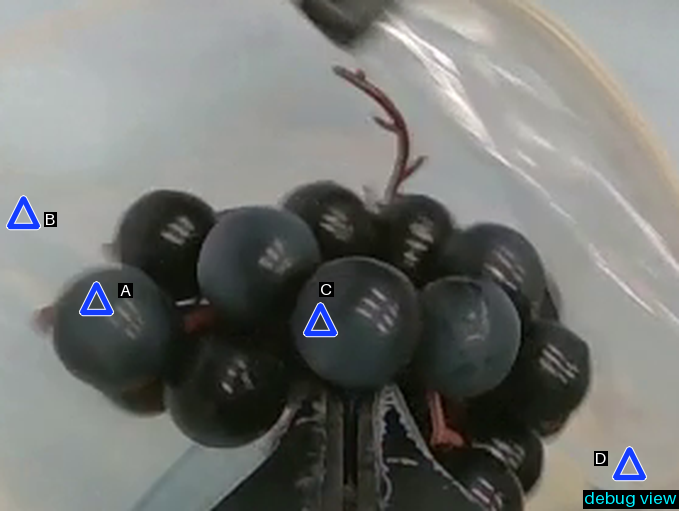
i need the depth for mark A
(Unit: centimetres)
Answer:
~14.5 cm
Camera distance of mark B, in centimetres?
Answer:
~45.8 cm
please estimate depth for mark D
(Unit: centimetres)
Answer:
~38.8 cm
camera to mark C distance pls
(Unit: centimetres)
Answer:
~13.5 cm
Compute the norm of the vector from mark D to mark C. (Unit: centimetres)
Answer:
~29.2 cm
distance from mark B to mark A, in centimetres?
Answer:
~33.5 cm
